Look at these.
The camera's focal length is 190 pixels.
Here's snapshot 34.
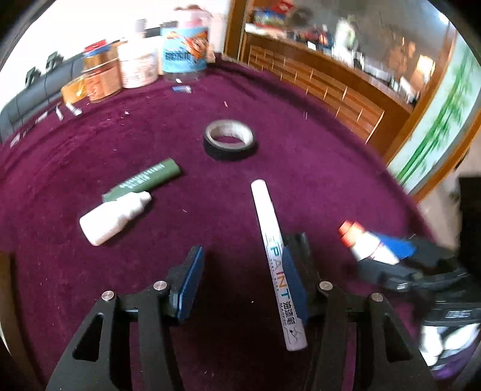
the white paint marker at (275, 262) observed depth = 13.7 cm
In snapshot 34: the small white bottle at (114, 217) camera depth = 12.3 cm
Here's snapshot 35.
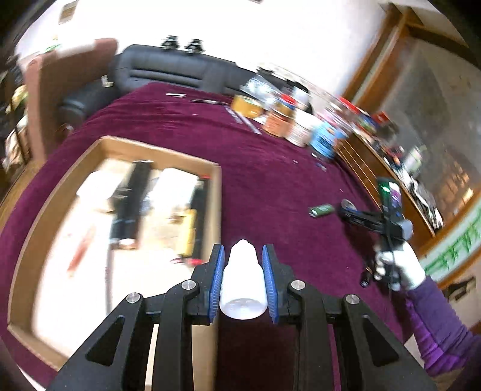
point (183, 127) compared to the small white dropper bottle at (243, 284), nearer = the small white dropper bottle at (243, 284)
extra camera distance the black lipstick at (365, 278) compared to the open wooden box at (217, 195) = 3.8 cm
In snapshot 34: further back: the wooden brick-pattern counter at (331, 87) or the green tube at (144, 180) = the wooden brick-pattern counter
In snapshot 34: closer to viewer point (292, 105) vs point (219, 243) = point (219, 243)
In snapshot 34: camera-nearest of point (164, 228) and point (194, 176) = point (164, 228)
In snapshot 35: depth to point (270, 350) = 15.4 cm
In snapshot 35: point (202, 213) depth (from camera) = 23.4 cm
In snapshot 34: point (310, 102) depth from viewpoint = 28.3 cm
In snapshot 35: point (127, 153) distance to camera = 24.2 cm
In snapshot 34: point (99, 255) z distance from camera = 11.8 cm
